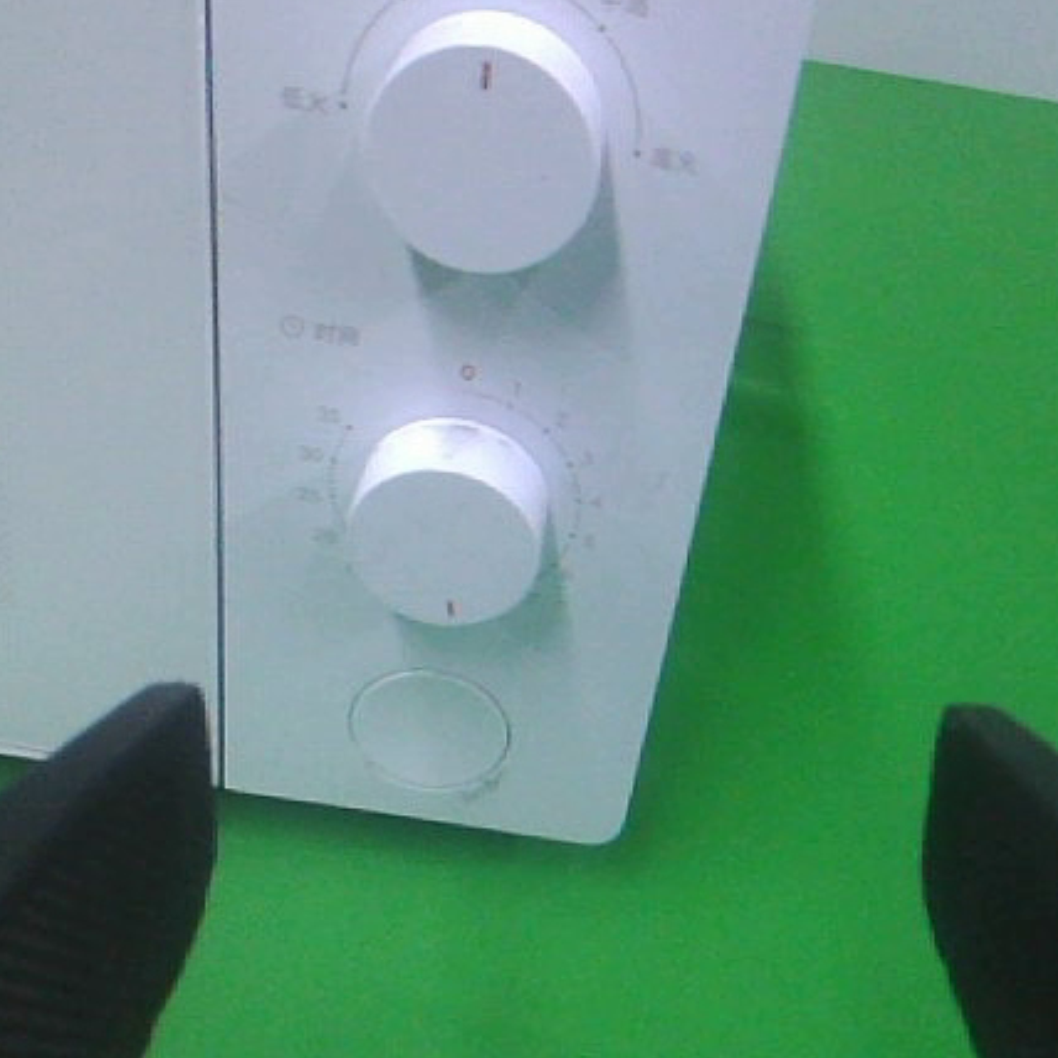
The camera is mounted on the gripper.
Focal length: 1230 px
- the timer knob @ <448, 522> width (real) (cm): 3.5
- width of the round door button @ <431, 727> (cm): 3.4
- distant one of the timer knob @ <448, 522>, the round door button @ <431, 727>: round door button
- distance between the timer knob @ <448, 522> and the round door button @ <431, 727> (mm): 63
